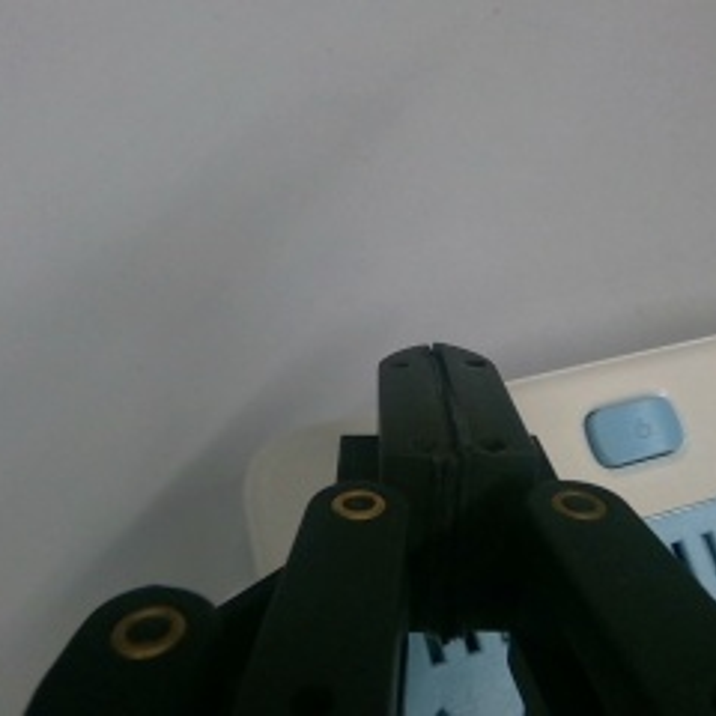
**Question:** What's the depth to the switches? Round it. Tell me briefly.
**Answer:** Measured from the camera, the switches is 13cm away.

